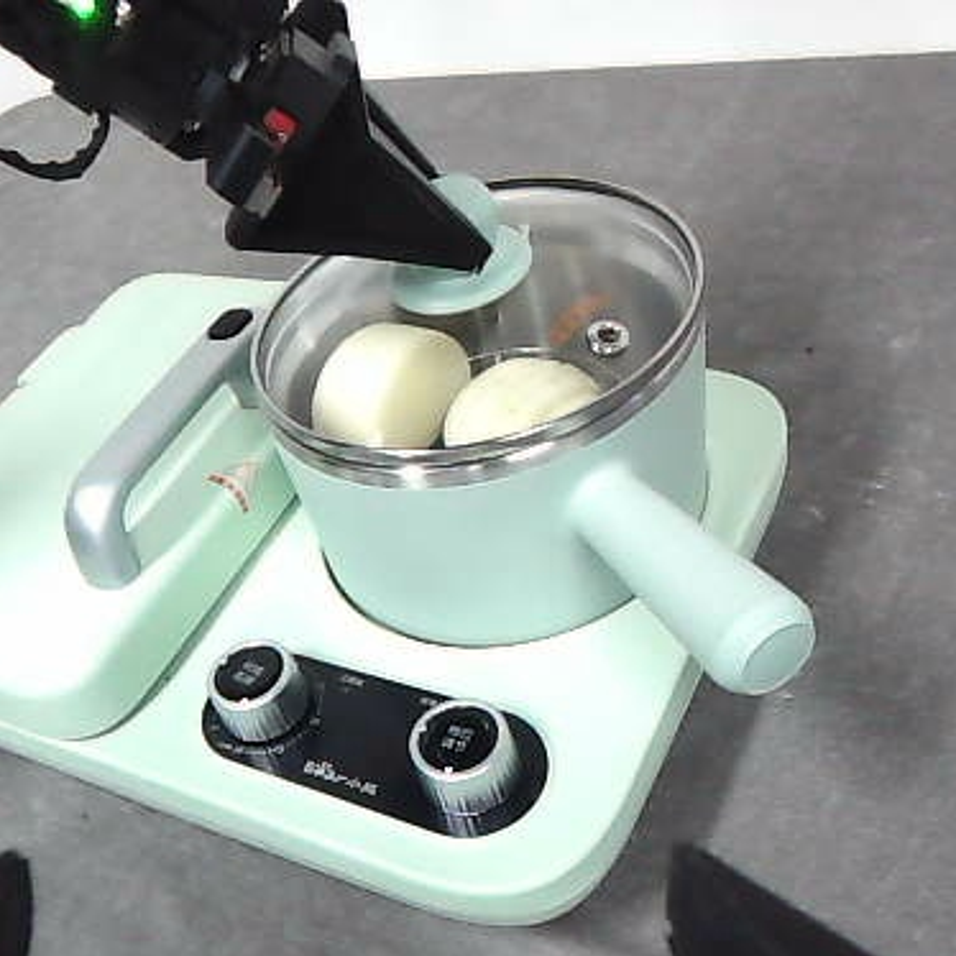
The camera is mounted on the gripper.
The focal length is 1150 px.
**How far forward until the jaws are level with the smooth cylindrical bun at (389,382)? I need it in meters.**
~0.320 m

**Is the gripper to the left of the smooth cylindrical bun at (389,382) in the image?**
Yes

